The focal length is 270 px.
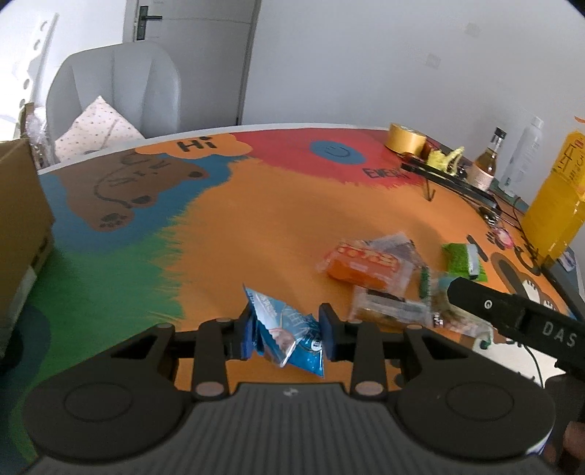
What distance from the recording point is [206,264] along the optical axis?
198 millimetres

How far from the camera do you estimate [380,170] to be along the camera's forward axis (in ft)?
1.30

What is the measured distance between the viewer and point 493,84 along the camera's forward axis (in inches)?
21.16

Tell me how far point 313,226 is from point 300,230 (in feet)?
0.05

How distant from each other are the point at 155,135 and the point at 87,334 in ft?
2.71

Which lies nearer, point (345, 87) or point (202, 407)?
point (202, 407)

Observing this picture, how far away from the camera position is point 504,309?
4.35 inches

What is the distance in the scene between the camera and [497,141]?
383 mm

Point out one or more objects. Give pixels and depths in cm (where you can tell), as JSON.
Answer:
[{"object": "colourful table mat", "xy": [256, 219], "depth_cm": 24.9}, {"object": "green packet", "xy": [463, 258], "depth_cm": 23.2}, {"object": "clear-wrapped brown cake", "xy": [397, 245]}, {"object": "blue snack packet", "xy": [289, 338], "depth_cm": 12.6}, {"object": "cardboard box", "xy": [20, 234]}, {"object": "clear-wrapped bar", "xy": [391, 309]}]

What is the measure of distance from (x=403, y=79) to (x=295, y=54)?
2.278 ft

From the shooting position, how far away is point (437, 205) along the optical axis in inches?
14.00

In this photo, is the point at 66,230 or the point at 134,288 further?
the point at 66,230

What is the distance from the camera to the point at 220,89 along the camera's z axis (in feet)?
5.31

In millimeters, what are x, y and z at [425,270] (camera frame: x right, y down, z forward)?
(121, 23, 223)

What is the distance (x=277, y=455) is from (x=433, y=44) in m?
1.05

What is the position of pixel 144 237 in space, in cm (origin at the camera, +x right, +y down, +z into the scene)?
(-12.2, -0.6, 20.5)

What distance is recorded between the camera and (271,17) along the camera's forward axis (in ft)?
4.06

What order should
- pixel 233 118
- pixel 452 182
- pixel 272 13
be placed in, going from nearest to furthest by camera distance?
pixel 452 182
pixel 272 13
pixel 233 118
